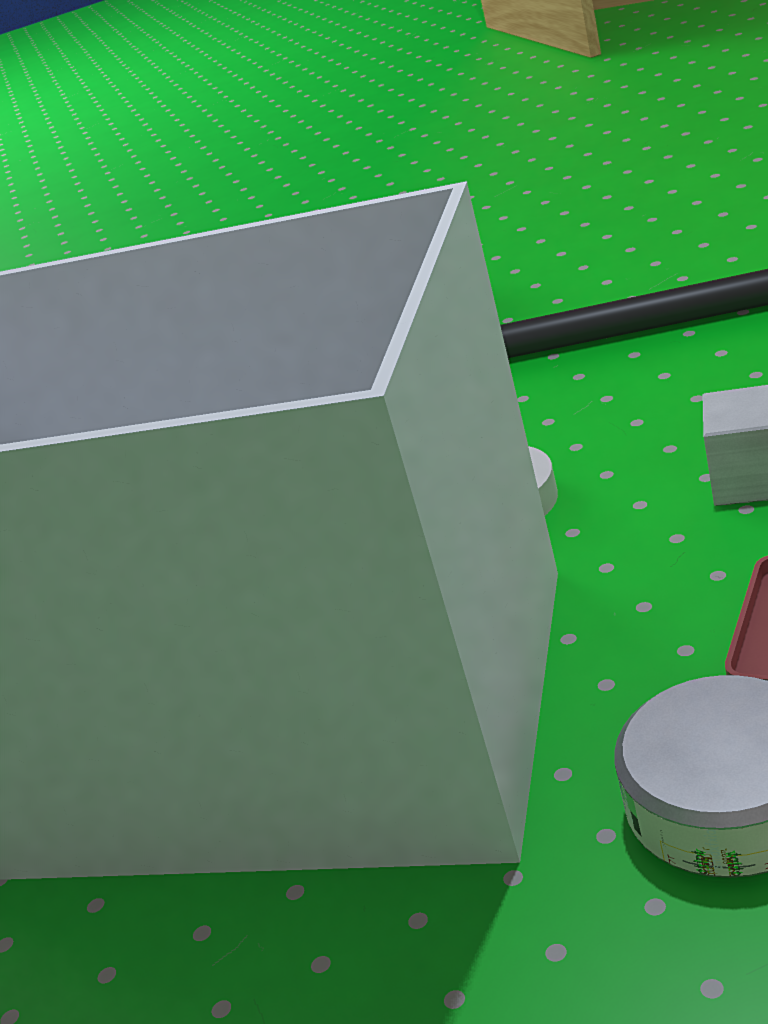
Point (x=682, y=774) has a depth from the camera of 50.0 centimeters.
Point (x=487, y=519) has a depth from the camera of 54.4 centimeters.
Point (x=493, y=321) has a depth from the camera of 60.3 centimeters.
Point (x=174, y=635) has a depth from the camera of 49.6 centimeters.
